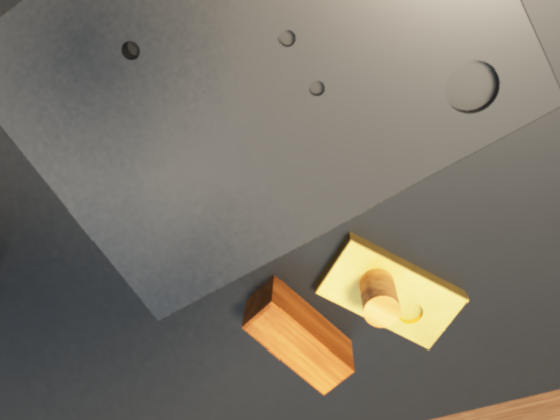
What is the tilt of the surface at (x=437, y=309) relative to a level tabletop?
0°
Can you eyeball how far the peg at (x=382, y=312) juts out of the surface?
1 inch
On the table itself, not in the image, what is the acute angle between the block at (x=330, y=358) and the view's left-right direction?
44°
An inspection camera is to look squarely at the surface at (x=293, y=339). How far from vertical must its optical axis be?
0°
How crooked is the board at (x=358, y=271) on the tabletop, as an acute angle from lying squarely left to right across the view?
28°
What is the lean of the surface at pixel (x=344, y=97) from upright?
90°
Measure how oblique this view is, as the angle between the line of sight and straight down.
23°
